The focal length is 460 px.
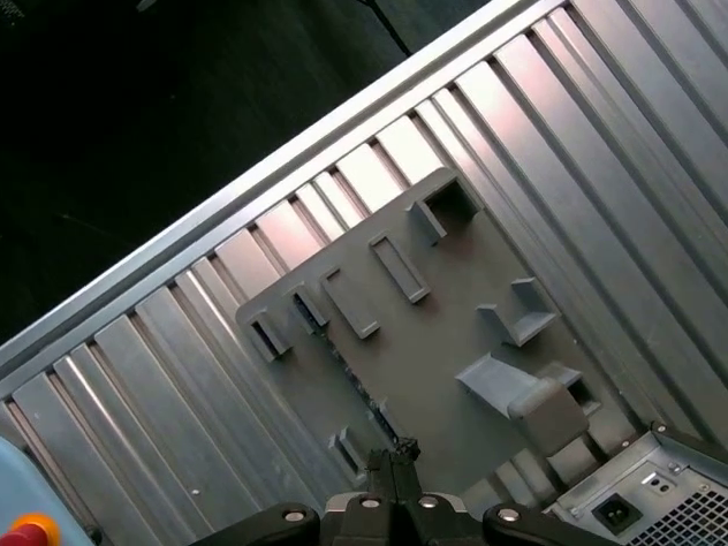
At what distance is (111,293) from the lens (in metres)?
0.36

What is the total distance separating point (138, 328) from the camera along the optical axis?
0.36 meters

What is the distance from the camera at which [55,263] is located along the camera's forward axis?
1.20 meters

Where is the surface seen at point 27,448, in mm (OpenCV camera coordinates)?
(-265, 138, 351)

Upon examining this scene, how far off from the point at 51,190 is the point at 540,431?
54.70 inches

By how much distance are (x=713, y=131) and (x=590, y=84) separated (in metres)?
0.11

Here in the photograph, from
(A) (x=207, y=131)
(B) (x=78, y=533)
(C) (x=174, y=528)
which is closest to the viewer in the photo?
(B) (x=78, y=533)

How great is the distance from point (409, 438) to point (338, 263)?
0.14 meters

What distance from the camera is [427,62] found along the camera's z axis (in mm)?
376

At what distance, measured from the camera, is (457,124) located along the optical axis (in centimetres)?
37.4

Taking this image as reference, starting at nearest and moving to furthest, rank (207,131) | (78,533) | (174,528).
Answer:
1. (78,533)
2. (174,528)
3. (207,131)

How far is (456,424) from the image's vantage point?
0.35 m

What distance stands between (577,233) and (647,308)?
83 mm

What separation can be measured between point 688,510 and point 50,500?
435mm

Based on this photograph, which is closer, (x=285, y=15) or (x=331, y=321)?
(x=331, y=321)

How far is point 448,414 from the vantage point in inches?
13.95

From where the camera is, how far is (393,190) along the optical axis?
36.9 cm

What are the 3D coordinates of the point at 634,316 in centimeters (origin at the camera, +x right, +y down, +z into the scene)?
(21.7, 3.5, 36.6)

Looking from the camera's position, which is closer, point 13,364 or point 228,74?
point 13,364

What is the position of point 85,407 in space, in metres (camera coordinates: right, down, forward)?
(-0.222, 0.107, 0.357)

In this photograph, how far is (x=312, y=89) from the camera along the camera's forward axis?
48.65 inches

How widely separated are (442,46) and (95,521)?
0.47 metres

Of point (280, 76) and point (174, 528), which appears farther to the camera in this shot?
point (280, 76)
